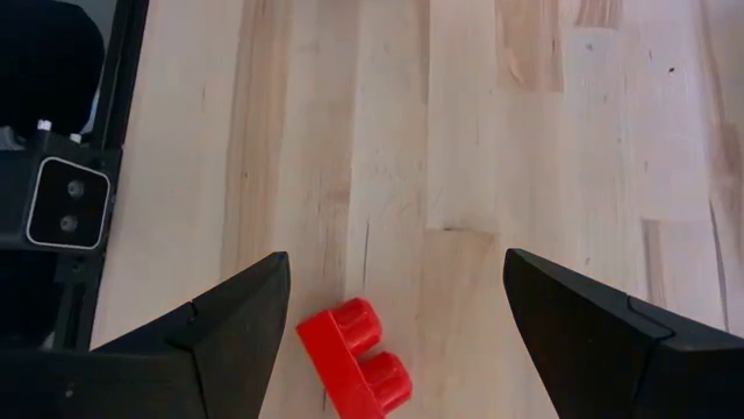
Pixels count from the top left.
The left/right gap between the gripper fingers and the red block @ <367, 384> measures 0.4 in to the left.
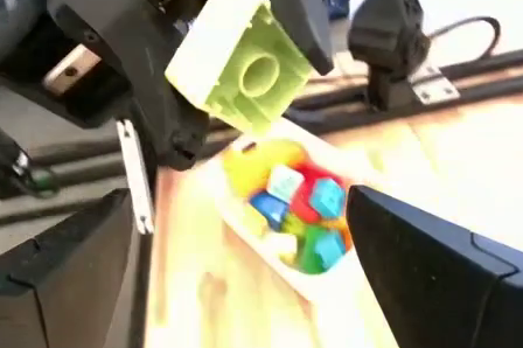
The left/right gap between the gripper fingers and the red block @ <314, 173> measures 4.5 in to the right.
